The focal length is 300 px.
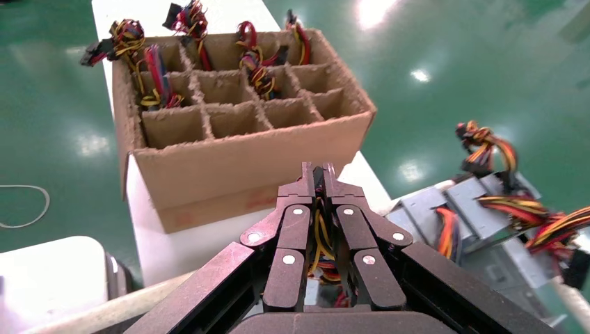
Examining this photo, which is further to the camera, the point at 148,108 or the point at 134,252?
the point at 134,252

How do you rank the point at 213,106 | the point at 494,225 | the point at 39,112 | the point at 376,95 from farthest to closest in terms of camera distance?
the point at 376,95 > the point at 39,112 > the point at 213,106 > the point at 494,225

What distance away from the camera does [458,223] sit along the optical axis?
0.395 meters

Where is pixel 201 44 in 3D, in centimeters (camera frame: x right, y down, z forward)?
(-17.8, -23.3, 56.2)

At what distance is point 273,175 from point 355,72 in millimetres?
1927

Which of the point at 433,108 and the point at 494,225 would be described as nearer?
the point at 494,225

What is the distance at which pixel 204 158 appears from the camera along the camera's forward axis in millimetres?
440

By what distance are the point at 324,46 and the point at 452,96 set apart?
2080mm

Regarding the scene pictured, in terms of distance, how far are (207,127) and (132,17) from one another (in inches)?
30.28

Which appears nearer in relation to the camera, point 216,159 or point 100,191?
point 216,159

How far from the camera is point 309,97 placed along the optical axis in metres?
0.552

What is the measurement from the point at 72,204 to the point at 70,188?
0.290 ft

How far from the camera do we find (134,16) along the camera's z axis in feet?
3.181

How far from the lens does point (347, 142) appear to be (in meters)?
0.557

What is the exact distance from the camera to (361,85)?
2.191 metres

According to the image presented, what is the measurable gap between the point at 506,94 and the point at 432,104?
79.4cm

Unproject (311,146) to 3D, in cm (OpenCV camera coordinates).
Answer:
(2.4, -4.1, 52.1)

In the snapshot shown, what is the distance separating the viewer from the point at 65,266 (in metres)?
0.893

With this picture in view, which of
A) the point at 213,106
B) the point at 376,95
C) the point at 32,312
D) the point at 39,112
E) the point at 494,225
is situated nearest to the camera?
the point at 494,225

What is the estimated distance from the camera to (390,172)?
1.793m

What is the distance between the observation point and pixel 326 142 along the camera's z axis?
53.3 centimetres

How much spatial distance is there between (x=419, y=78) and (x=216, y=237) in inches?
89.12

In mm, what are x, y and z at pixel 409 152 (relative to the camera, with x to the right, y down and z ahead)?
(709, -115, 1917)
